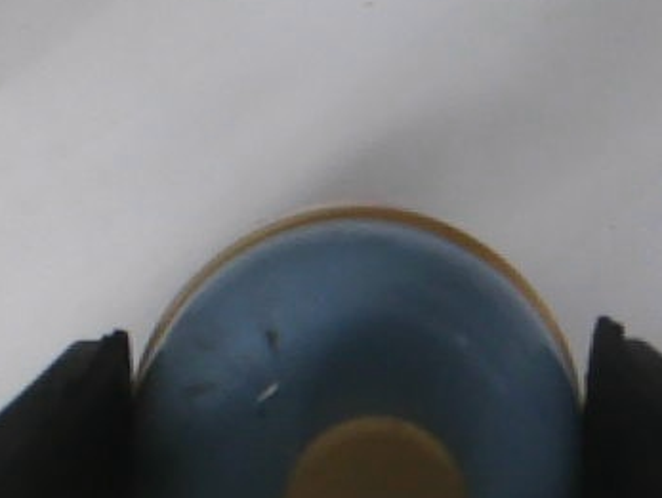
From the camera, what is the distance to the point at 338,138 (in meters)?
0.227

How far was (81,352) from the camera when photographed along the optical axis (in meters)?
0.113

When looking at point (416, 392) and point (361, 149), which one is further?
point (361, 149)

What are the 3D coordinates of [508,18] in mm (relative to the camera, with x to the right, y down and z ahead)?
(44, -58, 229)

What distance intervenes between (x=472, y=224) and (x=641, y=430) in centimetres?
13.0

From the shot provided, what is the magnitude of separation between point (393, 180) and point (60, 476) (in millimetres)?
143

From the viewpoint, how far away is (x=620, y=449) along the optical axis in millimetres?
105

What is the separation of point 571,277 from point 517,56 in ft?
0.184

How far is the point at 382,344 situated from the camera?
10.3cm

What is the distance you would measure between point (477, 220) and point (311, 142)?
4.5cm

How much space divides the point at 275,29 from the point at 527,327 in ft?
0.449

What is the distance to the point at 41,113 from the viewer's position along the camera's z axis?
0.225 metres

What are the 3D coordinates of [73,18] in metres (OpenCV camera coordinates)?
(-0.062, -0.056, 0.225)

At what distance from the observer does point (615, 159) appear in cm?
22.9

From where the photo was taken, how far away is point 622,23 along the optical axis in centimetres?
23.0

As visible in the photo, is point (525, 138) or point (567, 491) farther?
point (525, 138)

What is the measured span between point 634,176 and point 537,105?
0.030m

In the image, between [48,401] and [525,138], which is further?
[525,138]

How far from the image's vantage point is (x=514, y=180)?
22.8 centimetres

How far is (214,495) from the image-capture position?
0.105m

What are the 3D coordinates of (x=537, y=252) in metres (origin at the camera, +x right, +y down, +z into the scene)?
(0.050, 0.001, 0.228)
